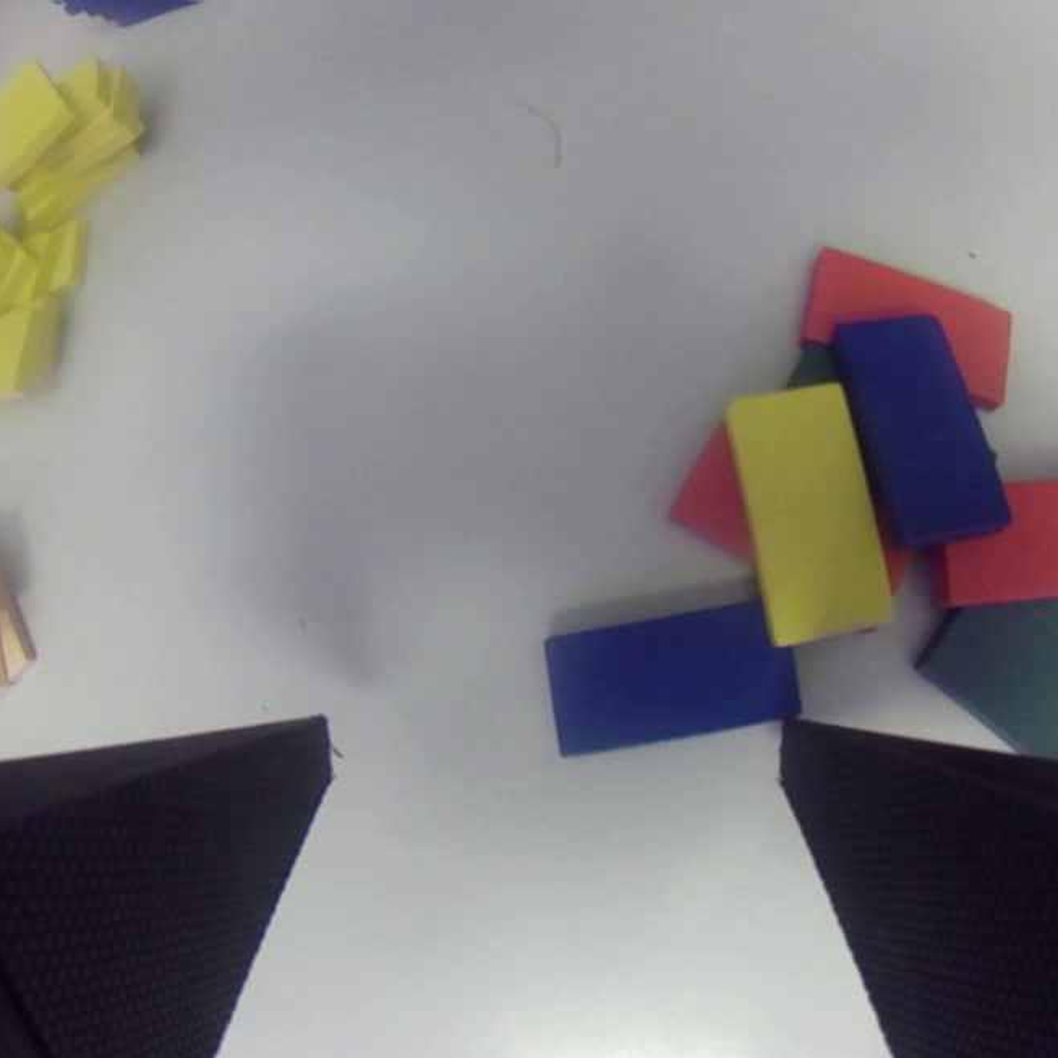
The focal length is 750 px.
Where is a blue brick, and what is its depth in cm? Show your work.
Location: (673, 671)
Opposite edges: (551, 699), (793, 654)
Size in the image = √((793 - 551)² + (699 - 654)²) = 246 px
True size ≈ 4.2 cm
Depth = focal length × true size / size in the image = 750 × 4.2 / 246 = 12.8 cm
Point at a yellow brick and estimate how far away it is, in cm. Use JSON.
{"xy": [807, 512], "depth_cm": 11.8}
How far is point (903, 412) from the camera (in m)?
0.12
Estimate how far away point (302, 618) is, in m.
0.14
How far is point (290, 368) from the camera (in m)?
0.14
